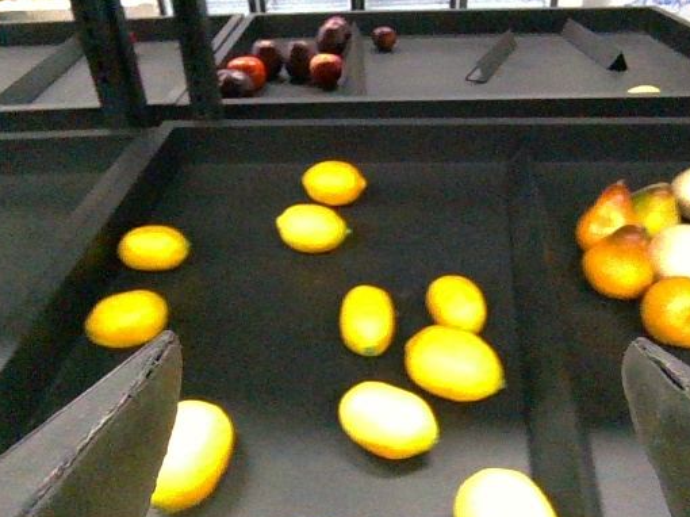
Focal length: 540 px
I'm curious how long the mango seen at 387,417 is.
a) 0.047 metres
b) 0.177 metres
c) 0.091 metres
c

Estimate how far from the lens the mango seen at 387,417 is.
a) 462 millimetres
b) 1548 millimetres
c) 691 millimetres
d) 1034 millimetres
a

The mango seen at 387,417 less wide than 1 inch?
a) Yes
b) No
b

